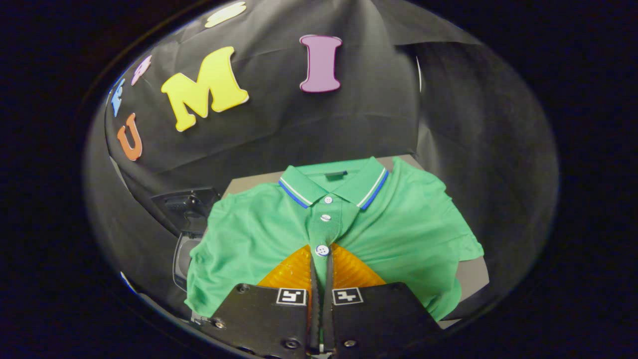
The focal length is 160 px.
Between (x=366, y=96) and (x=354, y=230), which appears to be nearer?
(x=354, y=230)

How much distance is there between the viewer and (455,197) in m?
0.417

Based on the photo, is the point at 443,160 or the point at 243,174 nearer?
the point at 443,160

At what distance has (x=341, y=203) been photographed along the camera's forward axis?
17.2cm

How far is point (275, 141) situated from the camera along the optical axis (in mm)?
579

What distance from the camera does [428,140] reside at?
1.569 ft

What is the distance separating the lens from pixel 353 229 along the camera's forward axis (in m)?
0.151

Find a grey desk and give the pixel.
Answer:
[473,276]

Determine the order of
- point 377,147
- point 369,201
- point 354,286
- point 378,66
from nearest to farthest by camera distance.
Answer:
1. point 354,286
2. point 369,201
3. point 378,66
4. point 377,147

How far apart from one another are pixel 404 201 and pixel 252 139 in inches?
22.64

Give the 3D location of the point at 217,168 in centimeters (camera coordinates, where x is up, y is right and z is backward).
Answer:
(6.4, -46.6, -59.3)

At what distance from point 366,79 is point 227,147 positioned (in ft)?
1.962

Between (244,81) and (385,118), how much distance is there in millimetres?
520

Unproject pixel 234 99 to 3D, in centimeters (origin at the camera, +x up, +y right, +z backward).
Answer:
(33.6, -32.0, -43.3)

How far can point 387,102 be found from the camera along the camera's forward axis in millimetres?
456

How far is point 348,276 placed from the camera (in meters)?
0.088

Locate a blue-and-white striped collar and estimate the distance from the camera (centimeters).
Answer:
[362,187], 18.1 centimeters

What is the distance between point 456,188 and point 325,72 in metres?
0.639

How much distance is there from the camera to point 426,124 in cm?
45.9
